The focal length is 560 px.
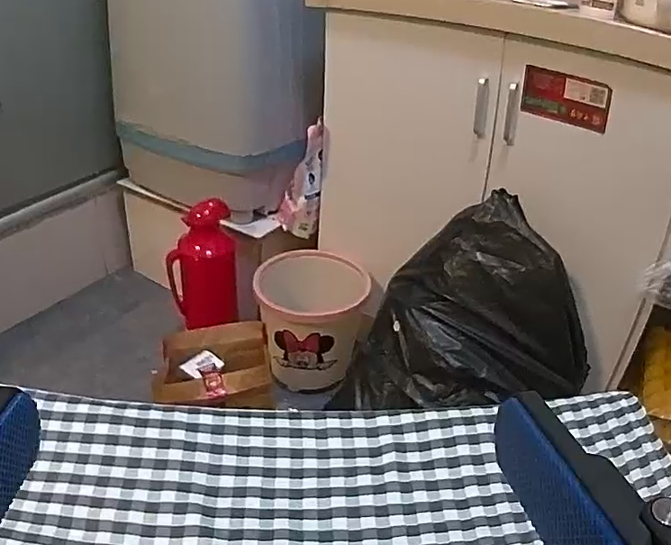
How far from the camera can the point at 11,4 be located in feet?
3.119

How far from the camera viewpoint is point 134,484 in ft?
1.181

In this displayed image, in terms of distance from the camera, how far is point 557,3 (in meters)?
0.873

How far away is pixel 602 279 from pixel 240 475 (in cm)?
74.1

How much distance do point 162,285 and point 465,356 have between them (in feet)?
2.932

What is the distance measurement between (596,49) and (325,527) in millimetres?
740

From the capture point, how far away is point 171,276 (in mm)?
1089

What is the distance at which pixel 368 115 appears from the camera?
3.306 feet

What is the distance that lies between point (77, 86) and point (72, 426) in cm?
106.0

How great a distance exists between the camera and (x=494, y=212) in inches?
34.25

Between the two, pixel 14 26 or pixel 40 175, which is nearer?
pixel 14 26

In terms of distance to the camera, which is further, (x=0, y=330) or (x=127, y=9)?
(x=0, y=330)

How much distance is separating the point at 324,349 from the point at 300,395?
12.9 centimetres

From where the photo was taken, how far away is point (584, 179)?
833 mm

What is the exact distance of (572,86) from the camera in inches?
30.67

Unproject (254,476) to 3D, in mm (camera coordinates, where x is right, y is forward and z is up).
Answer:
(-56, 384, -150)

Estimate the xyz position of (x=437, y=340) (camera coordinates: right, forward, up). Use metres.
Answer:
(0.168, 0.901, -0.111)

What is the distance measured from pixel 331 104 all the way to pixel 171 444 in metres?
0.800

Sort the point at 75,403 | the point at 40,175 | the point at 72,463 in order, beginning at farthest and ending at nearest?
the point at 40,175, the point at 75,403, the point at 72,463

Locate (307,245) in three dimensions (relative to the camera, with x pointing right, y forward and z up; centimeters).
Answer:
(-6.2, 124.3, 6.0)

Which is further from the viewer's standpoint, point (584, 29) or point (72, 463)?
point (584, 29)

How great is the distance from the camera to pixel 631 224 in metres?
0.816

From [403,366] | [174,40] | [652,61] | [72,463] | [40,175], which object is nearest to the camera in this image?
[72,463]
